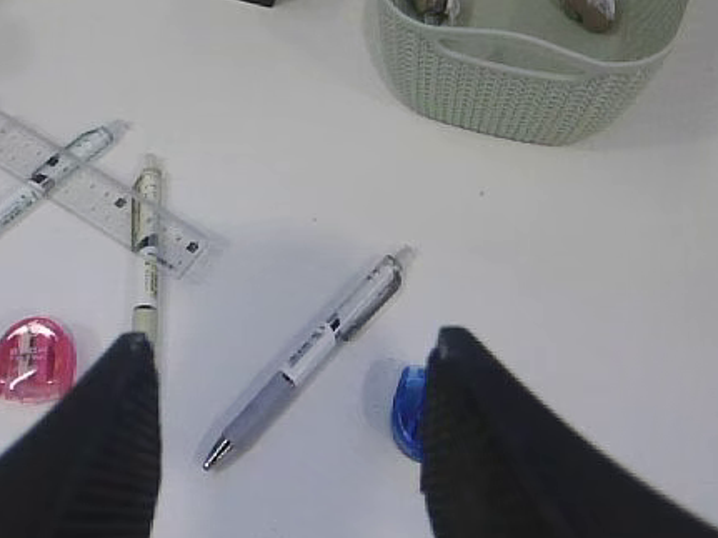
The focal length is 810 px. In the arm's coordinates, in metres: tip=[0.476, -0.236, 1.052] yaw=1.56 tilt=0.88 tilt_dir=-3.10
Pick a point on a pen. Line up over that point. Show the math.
Pen: at (365, 300)
Spot straight below the gripper: (311, 505)
Gap right in the image ≈ 0.030 m
Gap up in the image ≈ 0.095 m
Image right, in the arm's axes = (cos(yaw), sin(yaw)) = (cos(1.56), sin(1.56)) = (0.011, 1.000)
Image up, in the arm's axes = (-sin(yaw), cos(yaw)) = (-1.000, 0.011)
Move = gap right × image right + gap up × image up = 0.030 × (0.011, 1.000) + 0.095 × (-1.000, 0.011) = (-0.095, 0.031) m
Target = tip + move = (0.476, -0.236) + (-0.095, 0.031) = (0.381, -0.205) m
Length of the move = √((-0.095)² + 0.031²) = 0.100 m
Lined up already (within 0.02 m)? 0.100 ≥ 0.02, so no
